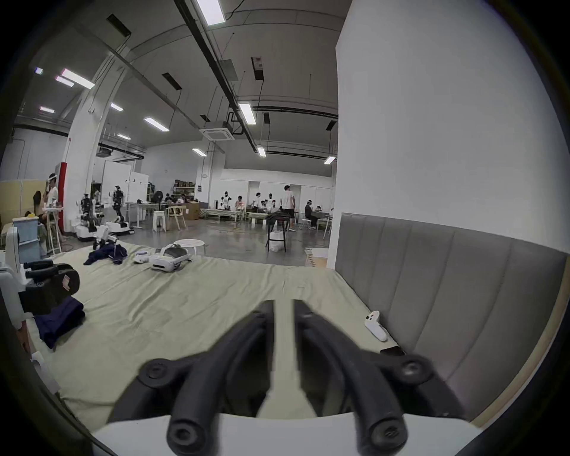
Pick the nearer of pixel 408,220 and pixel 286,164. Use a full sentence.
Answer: Between pixel 408,220 and pixel 286,164, the lens is nearest to pixel 408,220.
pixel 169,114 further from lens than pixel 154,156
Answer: no
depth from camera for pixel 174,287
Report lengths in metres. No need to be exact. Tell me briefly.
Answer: The depth at pixel 174,287 is 0.6 m.
